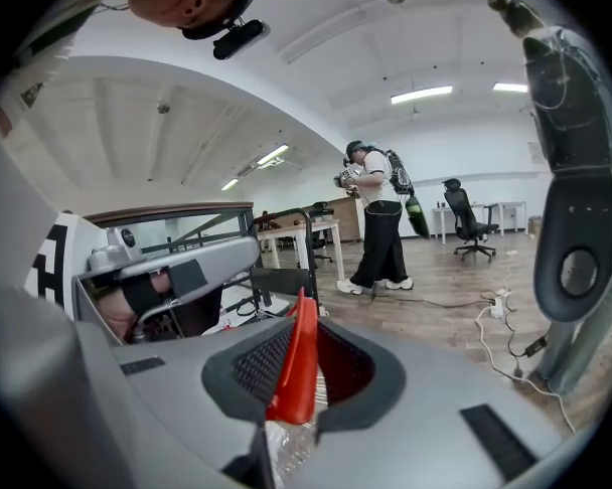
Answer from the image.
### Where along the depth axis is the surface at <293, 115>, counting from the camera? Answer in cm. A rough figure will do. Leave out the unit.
159

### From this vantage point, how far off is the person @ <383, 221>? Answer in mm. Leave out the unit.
1282

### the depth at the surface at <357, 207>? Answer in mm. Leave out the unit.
4174

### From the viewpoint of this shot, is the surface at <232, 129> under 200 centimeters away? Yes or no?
No.

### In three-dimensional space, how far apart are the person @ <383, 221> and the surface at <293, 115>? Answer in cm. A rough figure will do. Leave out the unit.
173

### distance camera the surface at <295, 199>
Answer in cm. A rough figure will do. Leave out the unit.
543

